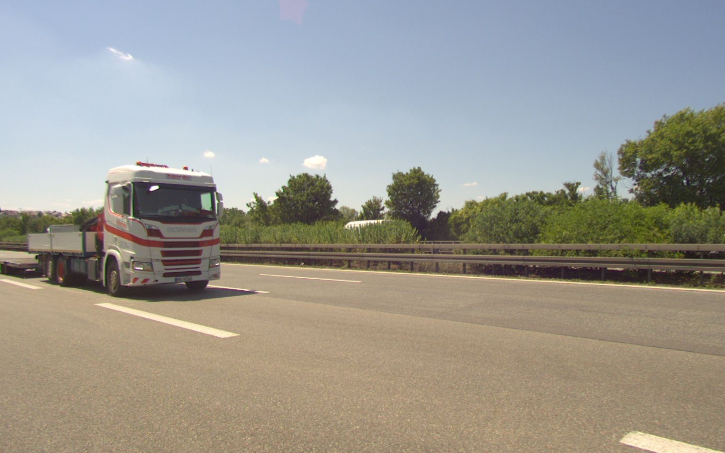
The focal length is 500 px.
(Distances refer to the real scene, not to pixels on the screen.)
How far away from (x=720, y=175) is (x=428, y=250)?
27.3 m

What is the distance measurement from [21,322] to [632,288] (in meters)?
14.2

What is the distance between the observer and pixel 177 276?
15874 millimetres

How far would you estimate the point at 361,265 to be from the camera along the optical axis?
80.6 ft

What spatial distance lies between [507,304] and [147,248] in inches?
417

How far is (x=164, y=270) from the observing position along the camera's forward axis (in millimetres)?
15563

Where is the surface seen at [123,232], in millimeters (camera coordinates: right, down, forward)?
(-6810, 173, 14783)

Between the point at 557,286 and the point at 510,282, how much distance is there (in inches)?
65.2

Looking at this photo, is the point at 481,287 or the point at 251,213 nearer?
the point at 481,287

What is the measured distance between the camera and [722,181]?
3228cm

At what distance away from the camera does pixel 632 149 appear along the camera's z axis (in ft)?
120

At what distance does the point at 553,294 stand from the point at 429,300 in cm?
327

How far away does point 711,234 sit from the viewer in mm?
13918

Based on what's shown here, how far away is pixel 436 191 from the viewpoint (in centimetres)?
5039

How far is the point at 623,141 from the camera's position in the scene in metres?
37.5

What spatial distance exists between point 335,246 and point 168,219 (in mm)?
9810

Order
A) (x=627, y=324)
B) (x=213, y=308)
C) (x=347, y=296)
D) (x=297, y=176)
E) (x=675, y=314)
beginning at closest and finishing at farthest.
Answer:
1. (x=627, y=324)
2. (x=675, y=314)
3. (x=213, y=308)
4. (x=347, y=296)
5. (x=297, y=176)

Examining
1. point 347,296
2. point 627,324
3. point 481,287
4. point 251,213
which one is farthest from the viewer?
point 251,213

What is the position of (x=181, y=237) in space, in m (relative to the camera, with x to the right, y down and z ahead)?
(-5.63, 0.33, 16.00)

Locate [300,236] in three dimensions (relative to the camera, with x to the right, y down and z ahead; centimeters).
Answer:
(-322, 55, 2665)

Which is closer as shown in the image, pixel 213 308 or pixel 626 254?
pixel 213 308

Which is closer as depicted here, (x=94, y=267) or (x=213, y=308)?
(x=213, y=308)

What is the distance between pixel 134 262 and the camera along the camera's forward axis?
15042 millimetres
